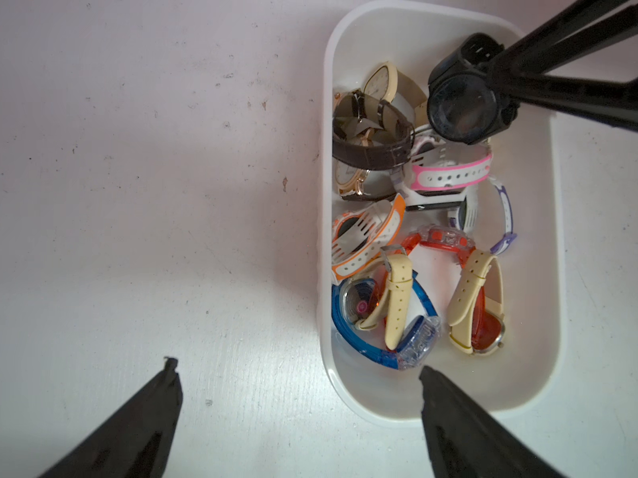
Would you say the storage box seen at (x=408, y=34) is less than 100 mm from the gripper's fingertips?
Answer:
No.
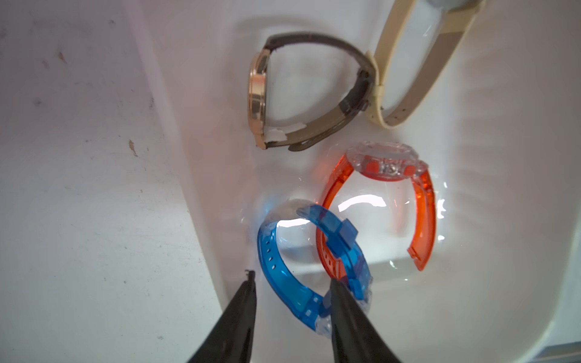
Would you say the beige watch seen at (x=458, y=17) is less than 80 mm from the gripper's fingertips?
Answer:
No.
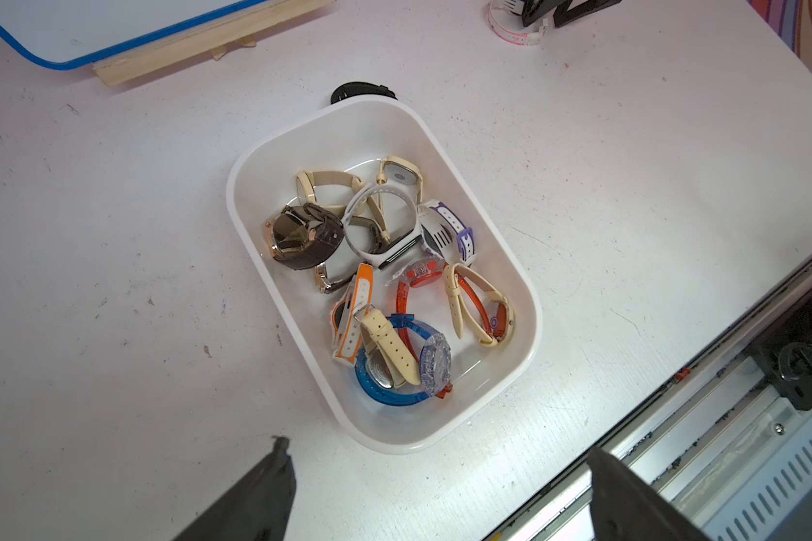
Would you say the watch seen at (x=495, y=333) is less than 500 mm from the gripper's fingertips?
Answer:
Yes.
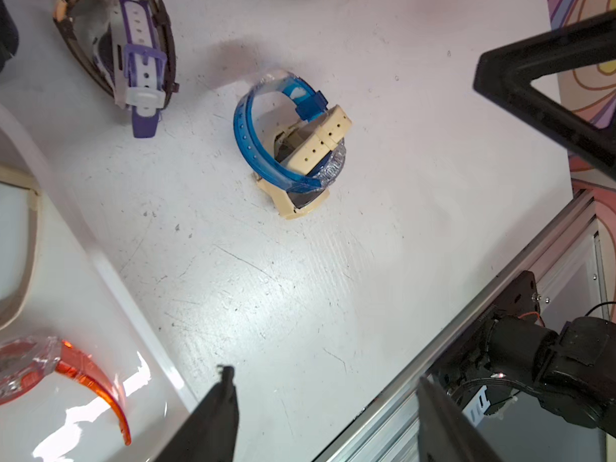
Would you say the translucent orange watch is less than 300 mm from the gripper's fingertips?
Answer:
Yes.
